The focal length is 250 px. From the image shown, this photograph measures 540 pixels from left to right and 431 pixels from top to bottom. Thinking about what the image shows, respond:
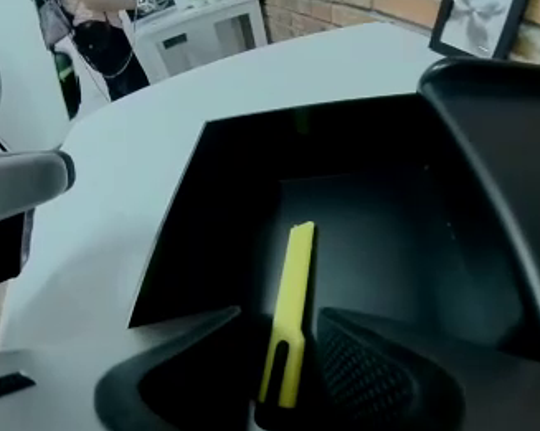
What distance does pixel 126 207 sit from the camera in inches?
7.92

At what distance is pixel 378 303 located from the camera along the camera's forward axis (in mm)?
112

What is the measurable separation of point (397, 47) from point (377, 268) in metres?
0.344

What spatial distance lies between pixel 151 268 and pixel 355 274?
0.095 m

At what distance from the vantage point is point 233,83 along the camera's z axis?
0.300 m

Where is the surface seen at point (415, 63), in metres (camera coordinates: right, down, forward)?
(0.183, -0.191, 0.250)

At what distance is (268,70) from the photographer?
0.304m

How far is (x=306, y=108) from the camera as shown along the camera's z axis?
12.4 centimetres

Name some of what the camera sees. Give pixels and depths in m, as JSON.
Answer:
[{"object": "white table", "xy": [119, 152], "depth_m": 0.260}, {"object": "desk", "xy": [195, 20], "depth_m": 0.868}, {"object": "yellow utility knife", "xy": [293, 269], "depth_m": 0.128}, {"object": "open black box", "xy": [208, 217], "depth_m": 0.127}]

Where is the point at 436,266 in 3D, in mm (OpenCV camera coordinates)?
(84, 28, 111)

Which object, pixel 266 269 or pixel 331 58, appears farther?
pixel 331 58

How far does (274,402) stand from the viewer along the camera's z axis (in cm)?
10.8

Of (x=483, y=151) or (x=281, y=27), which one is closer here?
(x=483, y=151)

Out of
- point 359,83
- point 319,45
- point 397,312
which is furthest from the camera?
point 319,45

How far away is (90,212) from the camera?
210 millimetres

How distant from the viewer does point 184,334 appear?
0.074m

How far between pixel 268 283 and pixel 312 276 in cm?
2.4

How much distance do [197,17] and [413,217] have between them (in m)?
1.188
